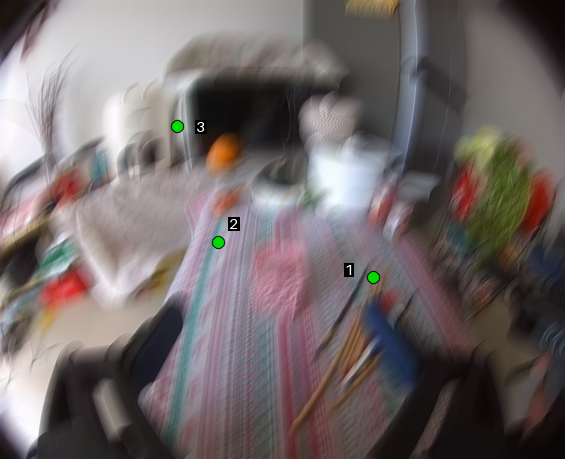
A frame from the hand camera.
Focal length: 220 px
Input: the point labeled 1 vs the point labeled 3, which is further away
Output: point labeled 3
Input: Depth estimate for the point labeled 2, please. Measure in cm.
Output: 50.3
